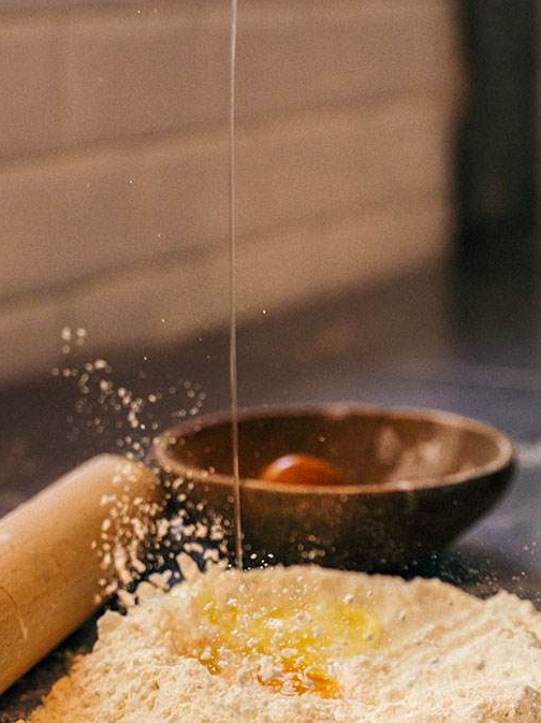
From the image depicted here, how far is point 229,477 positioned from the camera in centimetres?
78

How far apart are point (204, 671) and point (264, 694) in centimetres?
4

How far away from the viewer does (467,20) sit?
6.37ft

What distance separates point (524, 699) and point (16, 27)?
0.84 meters

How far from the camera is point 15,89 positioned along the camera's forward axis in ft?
4.14

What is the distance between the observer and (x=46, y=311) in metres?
1.33

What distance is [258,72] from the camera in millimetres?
1563

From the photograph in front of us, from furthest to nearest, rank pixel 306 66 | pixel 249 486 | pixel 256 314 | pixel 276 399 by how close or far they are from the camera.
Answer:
1. pixel 306 66
2. pixel 256 314
3. pixel 276 399
4. pixel 249 486

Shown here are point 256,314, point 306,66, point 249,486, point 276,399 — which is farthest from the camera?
point 306,66

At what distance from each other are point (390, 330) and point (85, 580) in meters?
0.79

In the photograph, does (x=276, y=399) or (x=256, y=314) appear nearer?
(x=276, y=399)

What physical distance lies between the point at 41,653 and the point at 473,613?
214 mm

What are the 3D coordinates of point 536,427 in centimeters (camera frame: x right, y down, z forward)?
(21, 5, 112)

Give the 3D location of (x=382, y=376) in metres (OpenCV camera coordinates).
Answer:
(0.10, 0.01, 1.28)

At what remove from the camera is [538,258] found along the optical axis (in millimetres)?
1907

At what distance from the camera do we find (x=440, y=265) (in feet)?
6.23

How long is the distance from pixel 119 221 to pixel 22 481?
0.47 meters

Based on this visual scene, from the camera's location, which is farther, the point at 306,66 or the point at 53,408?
the point at 306,66

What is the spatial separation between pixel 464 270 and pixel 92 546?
46.3 inches

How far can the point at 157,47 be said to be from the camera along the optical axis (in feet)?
4.60

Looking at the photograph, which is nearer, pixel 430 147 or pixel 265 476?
pixel 265 476

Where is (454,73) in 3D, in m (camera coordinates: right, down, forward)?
(0.25, -0.39, 1.94)

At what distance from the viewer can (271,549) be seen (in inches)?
29.8
